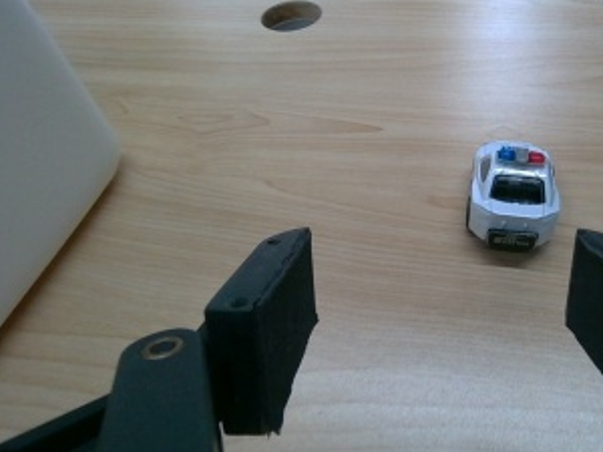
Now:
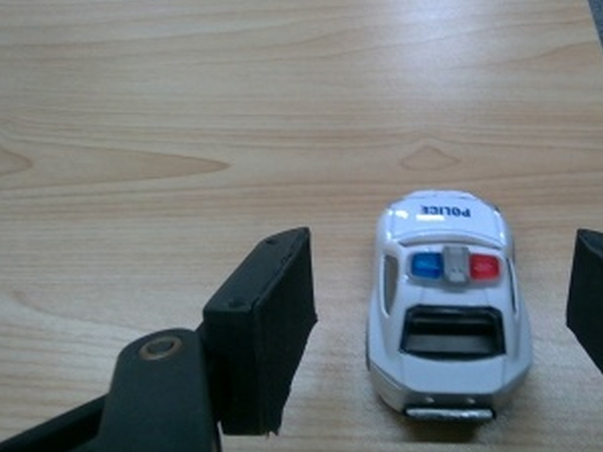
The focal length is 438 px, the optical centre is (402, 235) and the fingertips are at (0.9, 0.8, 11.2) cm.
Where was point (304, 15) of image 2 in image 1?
[426, 51]
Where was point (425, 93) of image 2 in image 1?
[502, 98]
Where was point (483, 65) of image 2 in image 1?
[541, 84]
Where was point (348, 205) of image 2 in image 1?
[454, 153]
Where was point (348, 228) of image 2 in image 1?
[454, 164]
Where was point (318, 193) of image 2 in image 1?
[436, 146]
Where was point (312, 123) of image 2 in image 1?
[432, 110]
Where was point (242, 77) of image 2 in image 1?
[388, 84]
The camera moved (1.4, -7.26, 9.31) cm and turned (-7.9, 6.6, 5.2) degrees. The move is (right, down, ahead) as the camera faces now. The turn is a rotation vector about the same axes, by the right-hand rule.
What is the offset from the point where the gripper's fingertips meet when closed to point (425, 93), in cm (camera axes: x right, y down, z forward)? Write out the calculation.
In image 1: (502, 98)
Lens distortion: small
Corrected for the turn = (502, 98) rotated by (7.9, -6.6, -5.2) degrees = (438, 25)
Shift in y = 25 − 93 = -68 px
Pixels from centre = 25 − 235 = -210 px
Depth = (focal length × move down − pixels from centre × move ahead) ÷ shift = (438 × (-7.26) − (-210) × 9.31) ÷ (-68) = (-3179.88 − (-1955.1)) ÷ (-68) = -1224.78 ÷ (-68) = 18.0 cm
Right of the camera = (x − centre x) × depth ÷ focal length = (425 − 402) × 18.0 ÷ 438 = 0.9 cm
Down from the camera = (y − centre y) × depth ÷ focal length = (93 − 235) × 18.0 ÷ 438 = -5.8 cm
Offset = (right, down, depth) − fingertips = (0.9, -5.8, 18.0) − (0.9, 0.8, 11.2) = (0.0, -6.6, 6.8) cm
If I closed now, would that point be between the fingertips? no
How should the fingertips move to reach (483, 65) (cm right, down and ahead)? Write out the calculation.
In image 1: (541, 84)
Lens distortion: small
Corrected for the turn = (541, 84) rotated by (7.9, -6.6, -5.2) degrees = (477, 8)
Shift in y = 8 − 65 = -57 px
Pixels from centre = 8 − 235 = -227 px
Depth = (focal length × move down − pixels from centre × move ahead) ÷ shift = (438 × (-7.26) − (-227) × 9.31) ÷ (-57) = (-3179.88 − (-2113.37)) ÷ (-57) = -1066.51 ÷ (-57) = 18.7 cm
Right of the camera = (x − centre x) × depth ÷ focal length = (483 − 402) × 18.7 ÷ 438 = 3.5 cm
Down from the camera = (y − centre y) × depth ÷ focal length = (65 − 235) × 18.7 ÷ 438 = -7.3 cm
Offset = (right, down, depth) − fingertips = (3.5, -7.3, 18.7) − (0.9, 0.8, 11.2) = (2.6, -8.1, 7.5) cm
If I closed now, would that point be between the fingertips? no
